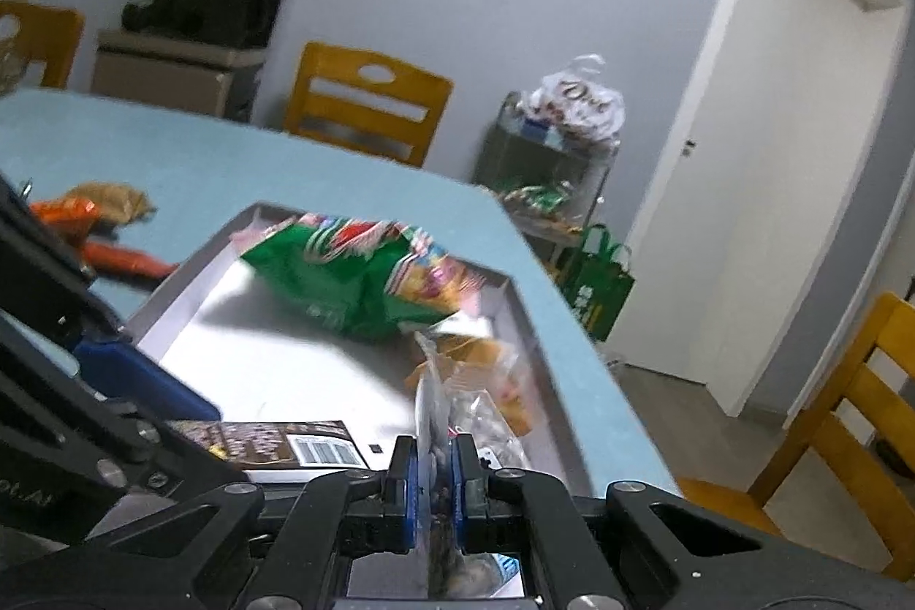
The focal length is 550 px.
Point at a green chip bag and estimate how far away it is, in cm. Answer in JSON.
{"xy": [366, 277], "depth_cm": 29.5}
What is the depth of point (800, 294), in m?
1.974
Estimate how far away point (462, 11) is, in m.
1.488
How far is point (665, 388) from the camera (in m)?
2.266
